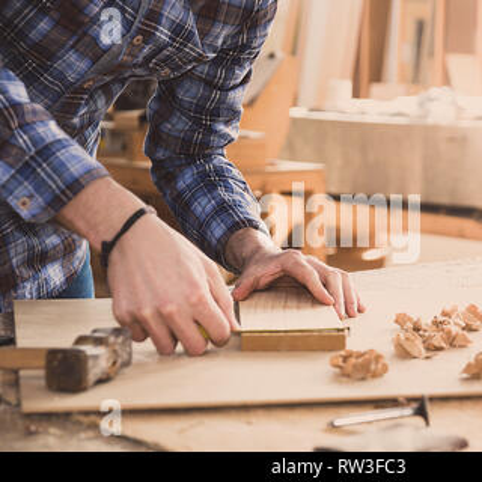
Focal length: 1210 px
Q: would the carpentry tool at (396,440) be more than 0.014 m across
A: Yes
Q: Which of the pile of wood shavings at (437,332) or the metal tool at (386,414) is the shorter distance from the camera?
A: The metal tool
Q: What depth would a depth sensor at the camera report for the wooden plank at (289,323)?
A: About 1.39 m
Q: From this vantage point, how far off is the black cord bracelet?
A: About 1.29 m
